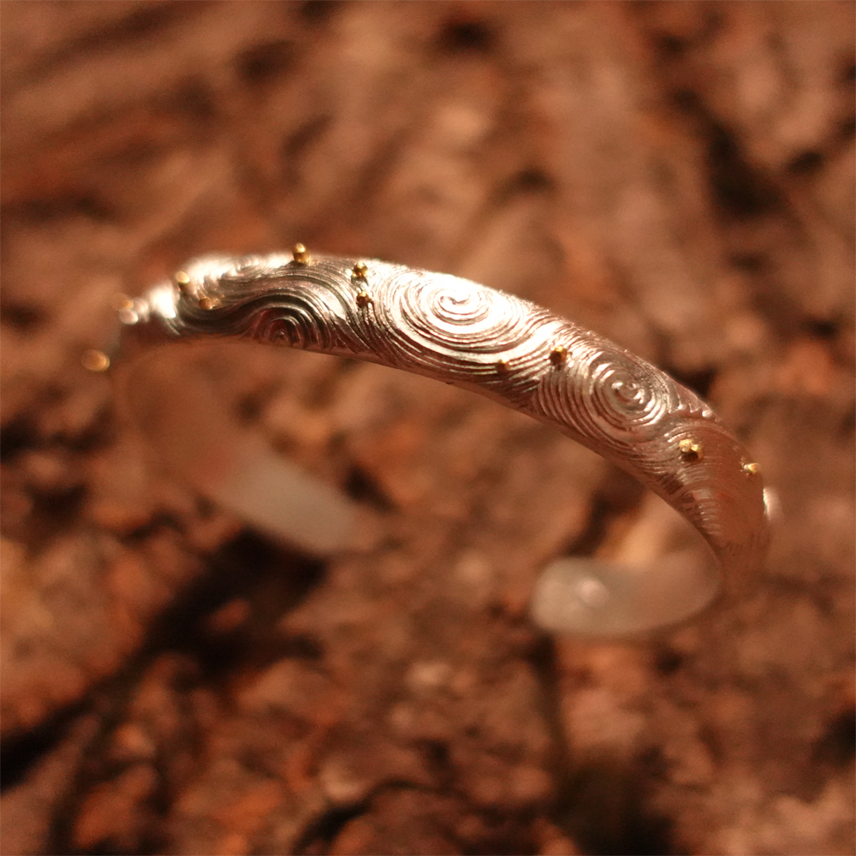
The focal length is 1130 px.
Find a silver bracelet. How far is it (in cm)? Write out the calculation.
Pixel: (454, 357)
Endpoints: (121, 311), (763, 501)
Apparent size = √((763 - 121)² + (501 - 311)²) = 670 px
Real size ≈ 6.0 cm
Depth = focal length · real size / apparent size = 1130 · 6.0 / 670 = 10.1 cm
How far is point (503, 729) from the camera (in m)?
0.119
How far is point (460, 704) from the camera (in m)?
0.121
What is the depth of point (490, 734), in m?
0.118
